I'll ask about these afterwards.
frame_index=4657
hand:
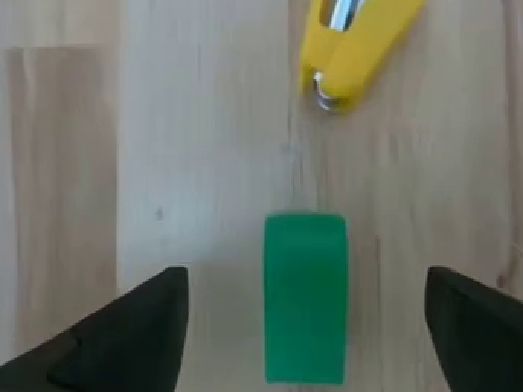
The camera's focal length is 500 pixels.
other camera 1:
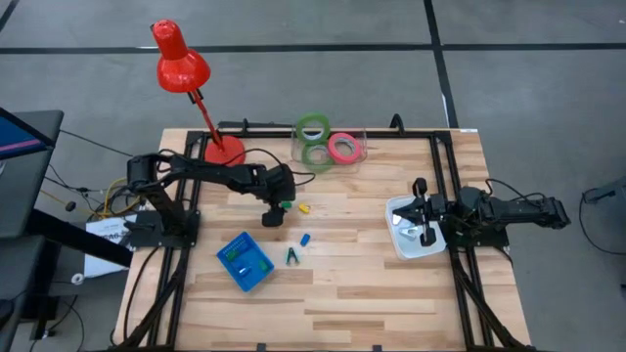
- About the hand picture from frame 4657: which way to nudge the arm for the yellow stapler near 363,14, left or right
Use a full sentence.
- To center on the yellow stapler near 363,14, the arm must translate right.
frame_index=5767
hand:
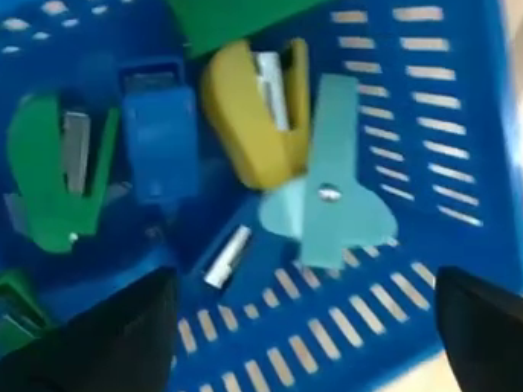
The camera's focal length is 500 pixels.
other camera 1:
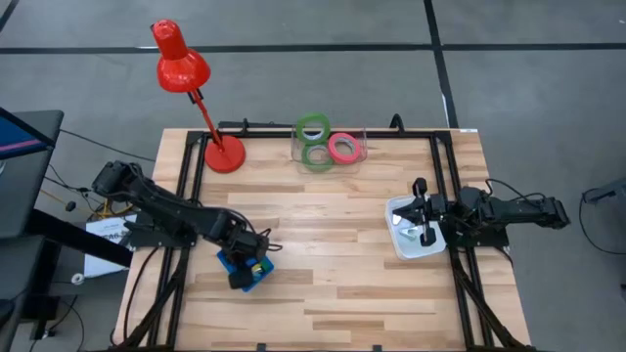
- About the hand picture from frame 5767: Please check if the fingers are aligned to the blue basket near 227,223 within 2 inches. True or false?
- true
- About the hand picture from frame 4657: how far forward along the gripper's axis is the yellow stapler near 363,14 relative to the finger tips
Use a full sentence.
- Only counting the approach direction, the yellow stapler near 363,14 is forward of the fingertip plane by 0.8 inches.
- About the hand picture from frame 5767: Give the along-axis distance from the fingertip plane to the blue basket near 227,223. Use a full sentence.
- Along the gripper's pointing direction, the blue basket near 227,223 lies ahead of the fingertips by 1.5 inches.
